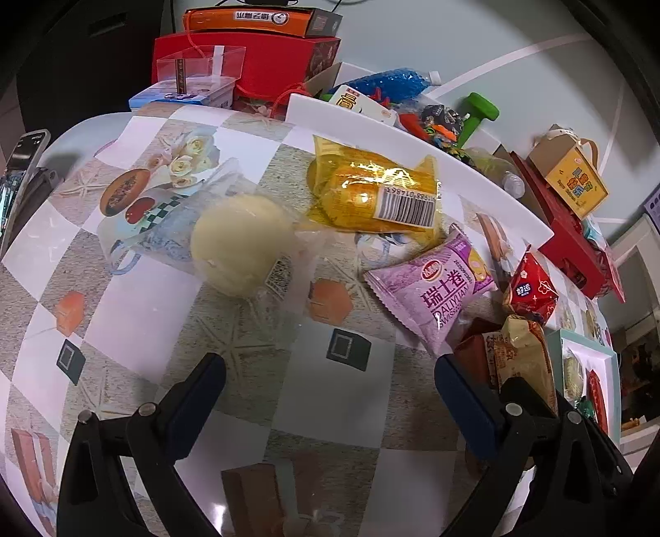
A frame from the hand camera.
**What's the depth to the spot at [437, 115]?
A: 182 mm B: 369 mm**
B

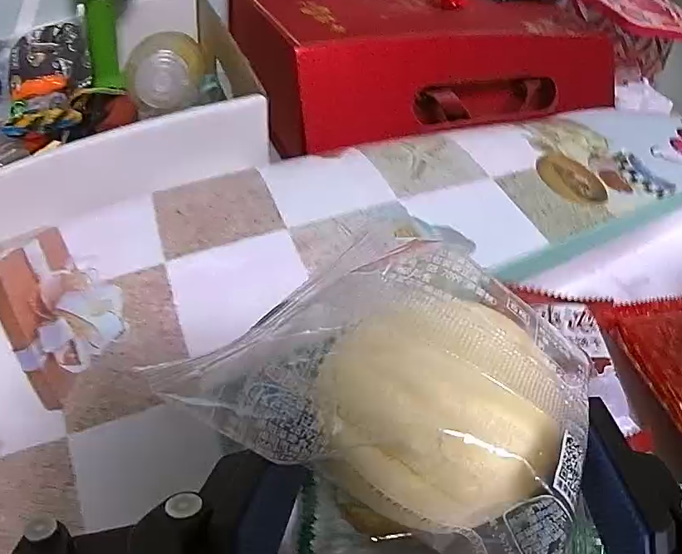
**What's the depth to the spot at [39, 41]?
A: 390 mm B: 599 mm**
A

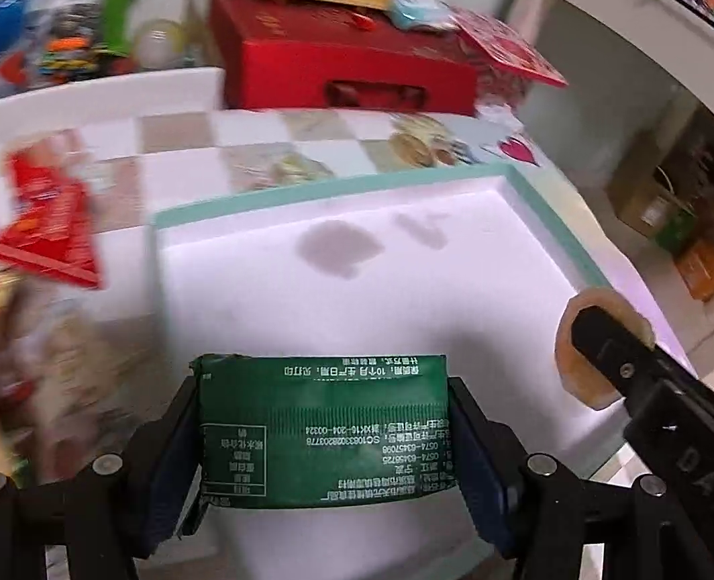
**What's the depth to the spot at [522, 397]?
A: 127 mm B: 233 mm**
B

